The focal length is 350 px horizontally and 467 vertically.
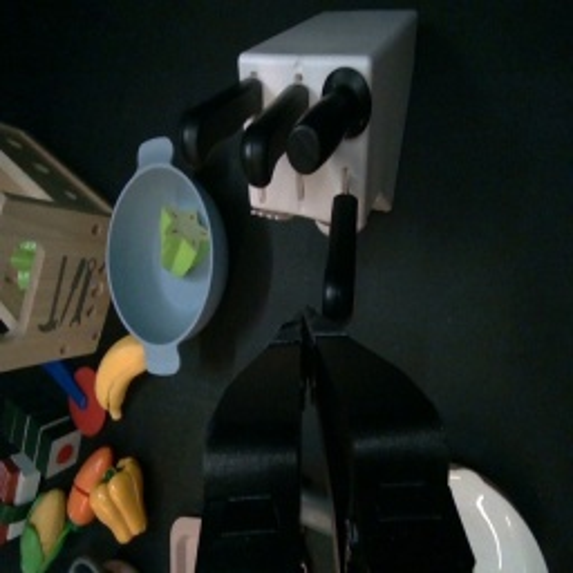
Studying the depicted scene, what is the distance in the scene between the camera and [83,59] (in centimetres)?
41.0

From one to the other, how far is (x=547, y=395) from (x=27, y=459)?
22.22 inches

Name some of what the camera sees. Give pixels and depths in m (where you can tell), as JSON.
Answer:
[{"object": "pale blue dish", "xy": [171, 242], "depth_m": 0.307}, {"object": "whitish holder", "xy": [388, 99]}]

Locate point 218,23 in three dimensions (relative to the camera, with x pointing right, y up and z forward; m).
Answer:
(-0.067, 0.190, 0.337)

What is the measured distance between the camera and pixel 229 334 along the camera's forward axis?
33.8cm

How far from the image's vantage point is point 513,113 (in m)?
0.245

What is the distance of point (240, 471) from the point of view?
7.2cm

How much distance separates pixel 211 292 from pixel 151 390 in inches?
5.67

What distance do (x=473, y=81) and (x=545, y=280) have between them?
118mm

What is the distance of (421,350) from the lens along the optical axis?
0.271 meters

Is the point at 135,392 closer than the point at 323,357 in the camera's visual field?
No

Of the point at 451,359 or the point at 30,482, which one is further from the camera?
the point at 30,482

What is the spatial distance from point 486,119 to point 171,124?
11.34 inches

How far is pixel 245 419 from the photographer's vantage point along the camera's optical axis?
0.078m

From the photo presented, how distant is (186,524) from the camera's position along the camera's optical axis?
1.153 ft

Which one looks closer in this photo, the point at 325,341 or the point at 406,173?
the point at 325,341

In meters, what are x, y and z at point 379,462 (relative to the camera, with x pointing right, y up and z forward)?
(0.019, -0.027, 0.072)

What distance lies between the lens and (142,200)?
0.326 metres
